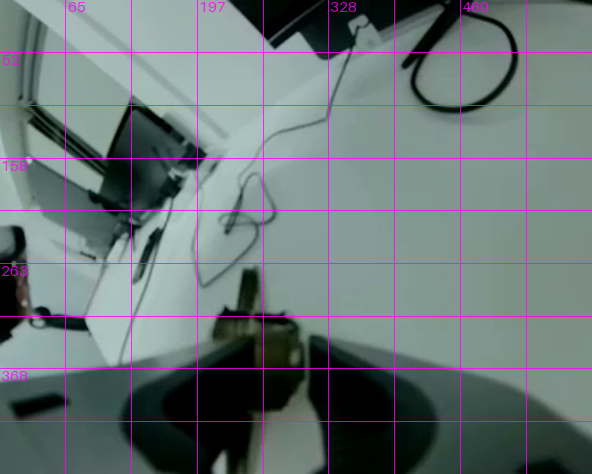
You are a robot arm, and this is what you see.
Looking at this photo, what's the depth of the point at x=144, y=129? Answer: 491 mm.
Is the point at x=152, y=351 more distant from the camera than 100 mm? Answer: Yes.
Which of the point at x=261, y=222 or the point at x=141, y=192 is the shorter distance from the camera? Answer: The point at x=261, y=222.
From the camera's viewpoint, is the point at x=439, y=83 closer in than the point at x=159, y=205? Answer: Yes.
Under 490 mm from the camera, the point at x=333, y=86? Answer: Yes.
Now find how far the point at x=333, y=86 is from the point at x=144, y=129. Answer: 527 mm.
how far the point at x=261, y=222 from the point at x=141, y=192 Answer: 783 mm.
